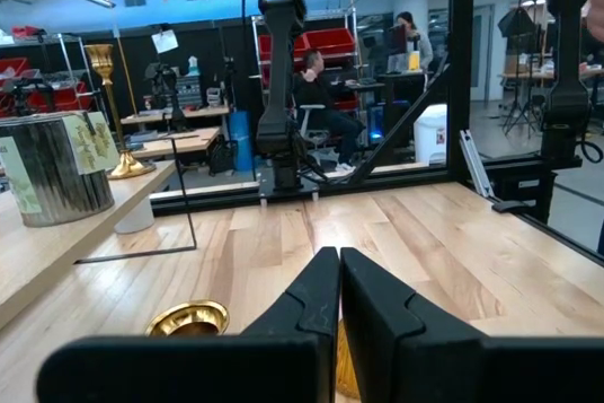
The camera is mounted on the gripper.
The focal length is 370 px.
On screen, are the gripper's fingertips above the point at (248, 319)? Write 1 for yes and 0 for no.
1

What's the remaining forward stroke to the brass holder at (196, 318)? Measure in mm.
235 mm

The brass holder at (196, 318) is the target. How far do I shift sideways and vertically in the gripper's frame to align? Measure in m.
left by 0.131 m; down by 0.199 m

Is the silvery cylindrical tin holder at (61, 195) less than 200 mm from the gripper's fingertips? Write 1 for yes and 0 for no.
0

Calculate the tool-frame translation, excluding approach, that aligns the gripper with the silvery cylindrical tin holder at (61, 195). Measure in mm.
left by 221 mm; down by 44 mm

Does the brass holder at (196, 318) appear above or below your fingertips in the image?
below

